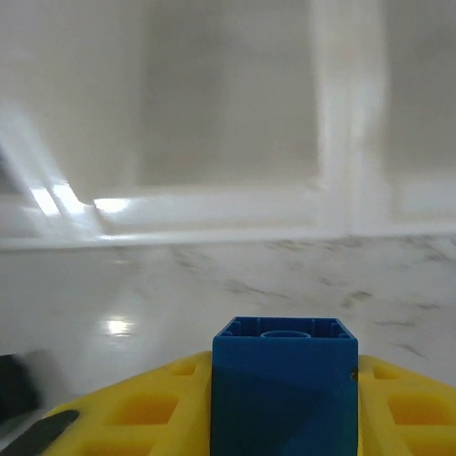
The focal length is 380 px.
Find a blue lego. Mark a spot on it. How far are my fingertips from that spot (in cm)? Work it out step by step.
Where the fingertips would meet: at (284, 375), depth ≈ 9.3 cm
Blue lego: at (285, 396), depth ≈ 8.0 cm
Ahead = object depth - fingertip depth = 8.0 - 9.3 = -1.3 cm
Right of the fingertips ≈ 0.0 cm
Down from the fingertips ≈ -0.1 cm
Straight-line distance = √(ahead² + right² + down²) = √((-1.3)² + 0.0² + (-0.1)²) = 1.3 cm
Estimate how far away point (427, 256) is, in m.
0.179
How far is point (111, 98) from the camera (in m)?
0.211
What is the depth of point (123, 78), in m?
0.214
